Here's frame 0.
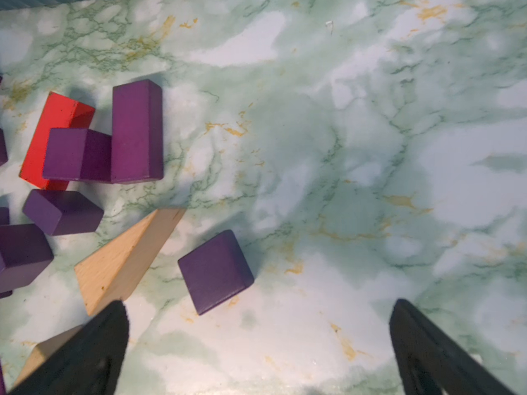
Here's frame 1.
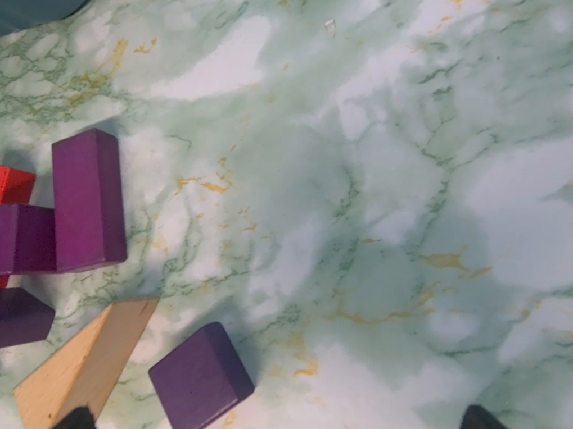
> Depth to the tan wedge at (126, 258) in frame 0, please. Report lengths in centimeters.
about 14.1 centimeters
